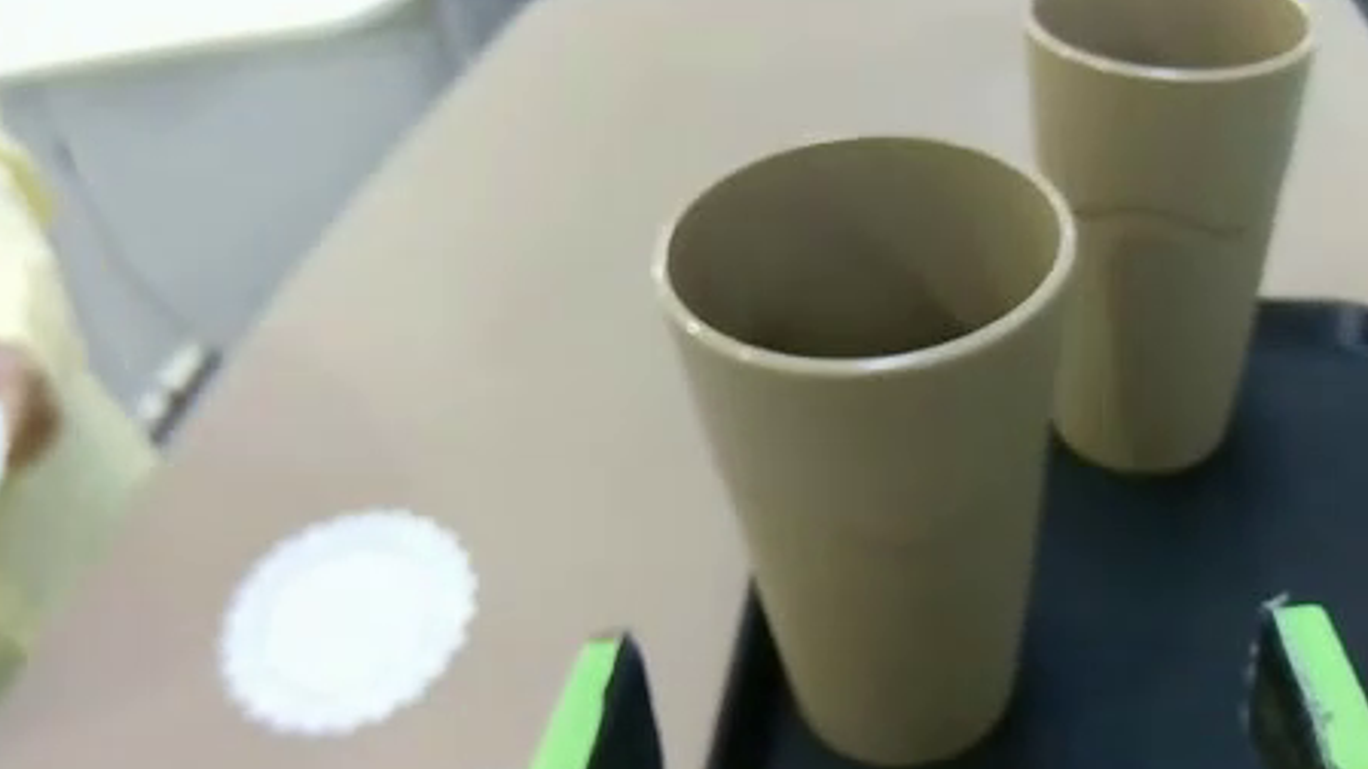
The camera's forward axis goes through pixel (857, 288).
<question>What is the position of the cup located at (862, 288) in inches, measured from the camera along the axes x right, y down, z forward?</question>
<answer>(0.1, 0.0, 11.1)</answer>
